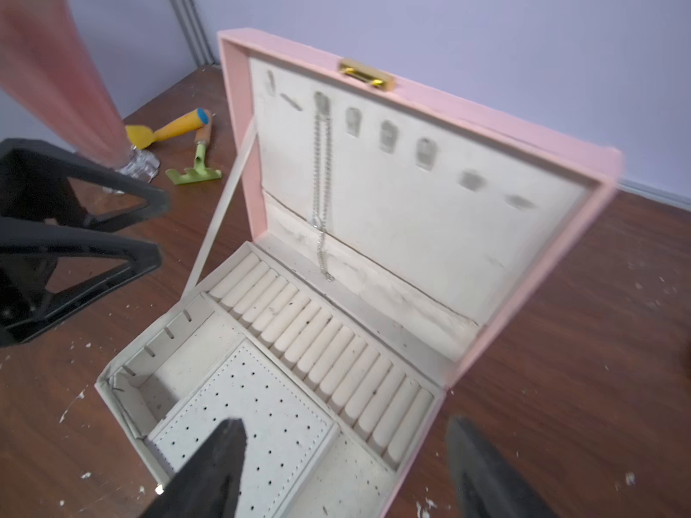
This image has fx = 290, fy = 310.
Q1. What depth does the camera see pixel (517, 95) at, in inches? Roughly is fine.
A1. 18in.

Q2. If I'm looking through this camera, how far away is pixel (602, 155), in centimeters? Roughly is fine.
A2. 14cm.

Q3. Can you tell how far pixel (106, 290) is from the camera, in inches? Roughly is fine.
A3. 7in.

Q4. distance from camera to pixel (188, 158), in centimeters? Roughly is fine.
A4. 51cm.

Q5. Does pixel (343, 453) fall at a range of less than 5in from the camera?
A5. Nope.

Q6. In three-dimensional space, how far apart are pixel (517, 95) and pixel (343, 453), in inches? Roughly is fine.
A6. 20in.

